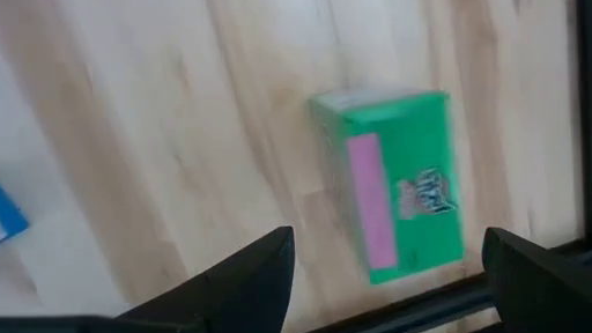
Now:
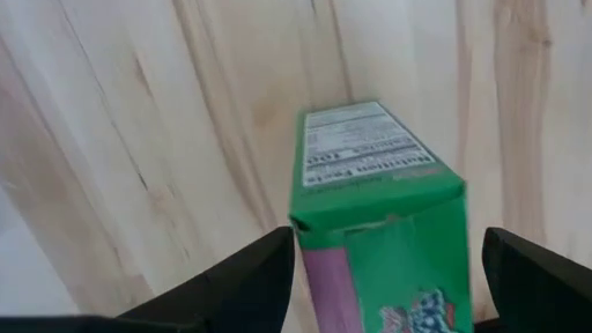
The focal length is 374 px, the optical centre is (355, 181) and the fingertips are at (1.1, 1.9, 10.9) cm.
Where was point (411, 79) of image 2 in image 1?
[393, 67]
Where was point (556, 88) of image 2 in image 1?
[505, 69]
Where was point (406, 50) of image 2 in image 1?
[389, 45]
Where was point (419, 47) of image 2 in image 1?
[398, 44]
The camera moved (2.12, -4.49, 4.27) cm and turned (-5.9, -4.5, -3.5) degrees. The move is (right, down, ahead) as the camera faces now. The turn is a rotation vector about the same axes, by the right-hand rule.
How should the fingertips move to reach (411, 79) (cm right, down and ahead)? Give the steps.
Same point in image 1: (393, 67)
Lens distortion: small
Without the rotation = (393, 67) rotated by (5.9, 4.5, 3.5) degrees = (434, 25)
Shift in y = 25 - 79 = -54 px
Pixels from centre = 25 - 181 = -156 px
Depth = (focal length · move down - pixels from centre · move ahead) / shift = (374 · (-4.49) - (-156) · 4.27) / (-54) = (-1679.26 - (-666.12)) / (-54) = -1013.14 / (-54) = 18.8 cm
Right of the camera = (x - centre x) · depth / focal length = (411 - 355) · 18.8 / 374 = 2.8 cm
Down from the camera = (y - centre y) · depth / focal length = (79 - 181) · 18.8 / 374 = -5.1 cm
Offset = (right, down, depth) - fingertips = (2.8, -5.1, 18.8) - (1.1, 1.9, 10.9) = (1.7, -7.0, 7.9) cm
Would the fingertips close on that exact spot? no
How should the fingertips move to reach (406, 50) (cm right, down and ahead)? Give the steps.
Same point in image 1: (389, 45)
Lens distortion: small
Without the rotation = (389, 45) rotated by (5.9, 4.5, 3.5) degrees = (431, 1)
Shift in y = 1 - 50 = -49 px
Pixels from centre = 1 - 181 = -180 px
Depth = (focal length · move down - pixels from centre · move ahead) / shift = (374 · (-4.49) - (-180) · 4.27) / (-49) = (-1679.26 - (-768.6)) / (-49) = -910.66 / (-49) = 18.6 cm
Right of the camera = (x - centre x) · depth / focal length = (406 - 355) · 18.6 / 374 = 2.5 cm
Down from the camera = (y - centre y) · depth / focal length = (50 - 181) · 18.6 / 374 = -6.5 cm
Offset = (right, down, depth) - fingertips = (2.5, -6.5, 18.6) - (1.1, 1.9, 10.9) = (1.4, -8.4, 7.7) cm
Would the fingertips close on that exact spot? no
